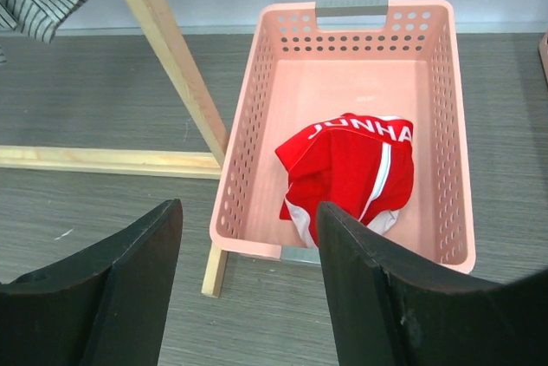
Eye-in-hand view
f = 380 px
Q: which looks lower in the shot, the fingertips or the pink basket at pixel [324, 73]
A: The fingertips.
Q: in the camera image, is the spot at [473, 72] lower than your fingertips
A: No.
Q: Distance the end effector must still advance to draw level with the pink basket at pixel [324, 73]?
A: Approximately 0.316m.
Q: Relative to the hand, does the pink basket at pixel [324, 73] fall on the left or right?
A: Right.
